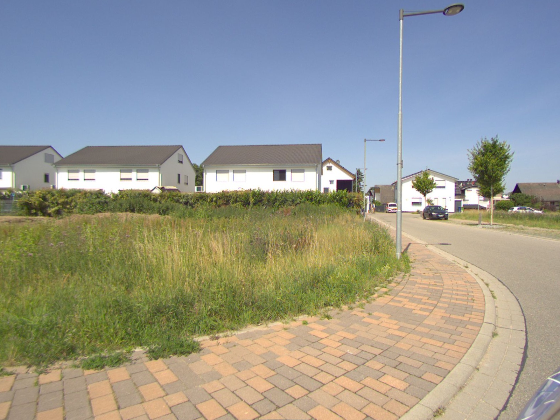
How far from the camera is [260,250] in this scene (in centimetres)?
808

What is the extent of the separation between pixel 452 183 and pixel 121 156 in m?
52.8

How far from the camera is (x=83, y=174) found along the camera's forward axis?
43941 mm

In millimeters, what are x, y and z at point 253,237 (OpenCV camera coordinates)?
(-724, 717, 9399)

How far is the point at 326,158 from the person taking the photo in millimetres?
63993

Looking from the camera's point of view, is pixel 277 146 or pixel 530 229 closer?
pixel 530 229

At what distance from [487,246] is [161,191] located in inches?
1050

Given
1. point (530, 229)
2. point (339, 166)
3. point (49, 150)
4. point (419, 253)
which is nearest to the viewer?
point (419, 253)

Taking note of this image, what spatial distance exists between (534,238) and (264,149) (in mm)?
34473

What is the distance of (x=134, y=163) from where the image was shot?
140ft

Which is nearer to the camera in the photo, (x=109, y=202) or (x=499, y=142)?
(x=499, y=142)

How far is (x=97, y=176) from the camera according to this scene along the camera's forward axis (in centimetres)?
4367

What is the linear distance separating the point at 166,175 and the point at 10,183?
20.0m

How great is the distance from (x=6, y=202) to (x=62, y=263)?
1448 inches

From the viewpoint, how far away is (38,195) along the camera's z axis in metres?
30.9

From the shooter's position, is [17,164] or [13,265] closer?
[13,265]

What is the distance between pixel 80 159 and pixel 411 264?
4760cm

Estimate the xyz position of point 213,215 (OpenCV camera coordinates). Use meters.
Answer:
(-4.63, 0.35, 24.14)

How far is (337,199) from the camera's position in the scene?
27.4 m

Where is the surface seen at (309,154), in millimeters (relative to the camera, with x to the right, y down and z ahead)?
(3539, -6474, 42171)

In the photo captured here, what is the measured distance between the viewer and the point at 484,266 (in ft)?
27.9

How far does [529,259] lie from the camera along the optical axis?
9322 mm

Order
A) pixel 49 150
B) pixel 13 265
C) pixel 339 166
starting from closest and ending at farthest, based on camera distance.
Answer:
pixel 13 265
pixel 49 150
pixel 339 166
